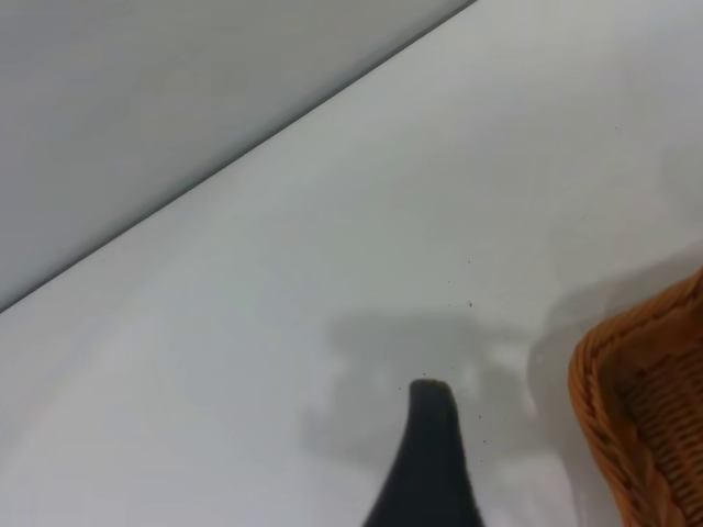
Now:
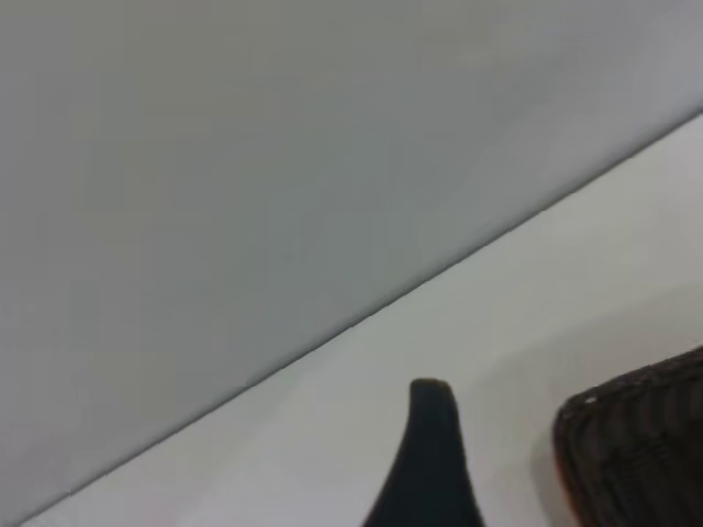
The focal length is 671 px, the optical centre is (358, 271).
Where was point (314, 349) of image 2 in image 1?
[208, 172]
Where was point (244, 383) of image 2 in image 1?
[106, 223]
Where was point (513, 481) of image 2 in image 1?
[493, 357]
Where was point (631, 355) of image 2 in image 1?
[668, 177]
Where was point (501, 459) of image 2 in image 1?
[477, 328]
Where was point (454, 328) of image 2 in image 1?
[413, 140]
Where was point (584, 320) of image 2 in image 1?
[605, 125]
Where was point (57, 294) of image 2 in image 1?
out of view
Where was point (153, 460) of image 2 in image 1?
out of view
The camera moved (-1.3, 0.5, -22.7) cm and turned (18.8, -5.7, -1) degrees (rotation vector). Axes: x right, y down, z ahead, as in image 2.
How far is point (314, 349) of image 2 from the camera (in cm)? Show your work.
In image 1: (208, 172)
Lens distortion: small
Corrected for the turn = (208, 172) rotated by (-18.8, 5.7, 1) degrees = (277, 392)
Parallax in y = 392 - 349 = 43 px
Pixels from centre = 392 - 271 = 121 px
Depth = (focal length * move down - pixels from centre * move ahead) / parallax = (671 * 0.5 - 121 * (-22.7)) / 43 = (335.5 - (-2746.7)) / 43 = 3082.2 / 43 = 71.7 cm
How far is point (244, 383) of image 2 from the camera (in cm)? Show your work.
In image 1: (106, 223)
Lens distortion: small
Corrected for the turn = (106, 223) rotated by (-18.8, 5.7, 1) degrees = (173, 441)
Parallax in x = 173 - 244 = -71 px
Pixels from centre = 173 - 358 = -185 px
Depth = (focal length * move right - pixels from centre * move ahead) / parallax = (671 * (-1.3) - (-185) * (-22.7)) / (-71) = (-872.3 - 4199.5) / (-71) = -5071.8 / (-71) = 71.4 cm
